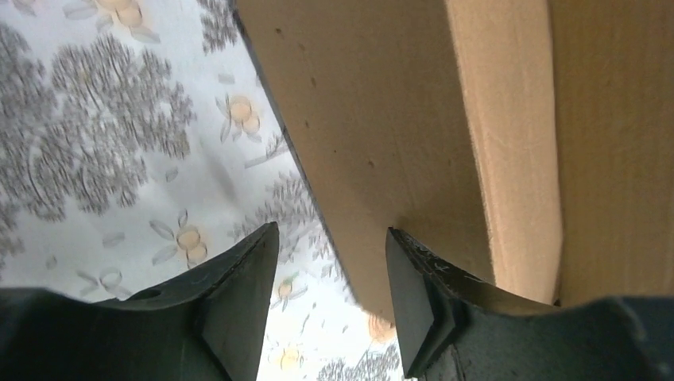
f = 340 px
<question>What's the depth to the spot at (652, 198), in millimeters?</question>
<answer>Approx. 125 mm.</answer>
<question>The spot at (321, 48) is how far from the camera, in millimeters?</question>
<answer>Approx. 106 mm.</answer>
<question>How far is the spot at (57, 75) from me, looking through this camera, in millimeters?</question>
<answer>Approx. 114 mm.</answer>
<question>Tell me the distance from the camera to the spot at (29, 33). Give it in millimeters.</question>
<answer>Approx. 109 mm.</answer>
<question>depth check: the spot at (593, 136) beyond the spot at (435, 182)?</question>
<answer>Yep.</answer>
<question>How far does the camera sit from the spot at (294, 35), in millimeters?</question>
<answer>Approx. 114 mm.</answer>
